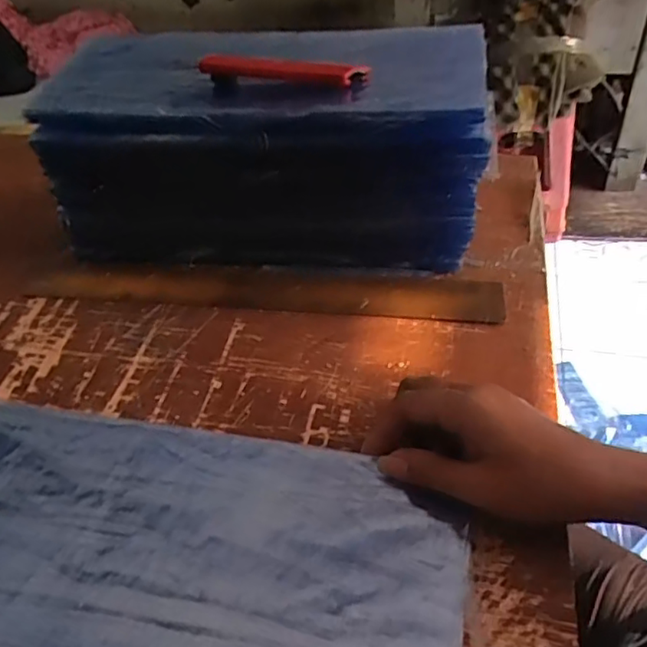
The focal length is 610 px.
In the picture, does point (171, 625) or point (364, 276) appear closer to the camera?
point (171, 625)

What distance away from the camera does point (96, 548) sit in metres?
0.376

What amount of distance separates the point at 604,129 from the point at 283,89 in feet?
6.296

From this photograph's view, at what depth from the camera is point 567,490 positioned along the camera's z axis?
34.1 cm

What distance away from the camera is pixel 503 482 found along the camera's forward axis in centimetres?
35.0

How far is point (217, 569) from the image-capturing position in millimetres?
361

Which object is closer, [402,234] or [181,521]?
[181,521]

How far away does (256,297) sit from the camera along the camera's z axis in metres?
0.545

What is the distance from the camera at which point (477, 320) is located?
50.8cm

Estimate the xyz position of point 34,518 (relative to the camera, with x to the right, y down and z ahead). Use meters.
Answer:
(-0.188, 0.127, 0.394)

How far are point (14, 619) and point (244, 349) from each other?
0.241 m

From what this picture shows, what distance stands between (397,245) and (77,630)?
370mm

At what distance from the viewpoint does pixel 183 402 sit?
1.534 ft

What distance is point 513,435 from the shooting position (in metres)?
0.349

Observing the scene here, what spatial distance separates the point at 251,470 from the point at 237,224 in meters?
0.228

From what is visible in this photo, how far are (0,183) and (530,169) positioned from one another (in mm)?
605

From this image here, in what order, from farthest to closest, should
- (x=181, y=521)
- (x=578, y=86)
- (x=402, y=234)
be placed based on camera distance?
(x=578, y=86)
(x=402, y=234)
(x=181, y=521)

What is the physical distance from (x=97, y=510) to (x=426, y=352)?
0.874 feet

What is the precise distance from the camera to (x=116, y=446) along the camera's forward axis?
0.427 m

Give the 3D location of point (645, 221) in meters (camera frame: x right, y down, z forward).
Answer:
(1.044, -0.330, 1.971)

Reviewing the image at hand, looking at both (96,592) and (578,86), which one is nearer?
(96,592)

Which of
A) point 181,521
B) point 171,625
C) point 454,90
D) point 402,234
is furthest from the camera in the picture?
point 402,234

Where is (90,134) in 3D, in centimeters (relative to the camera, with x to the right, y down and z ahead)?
(-19.0, -15.5, 49.7)
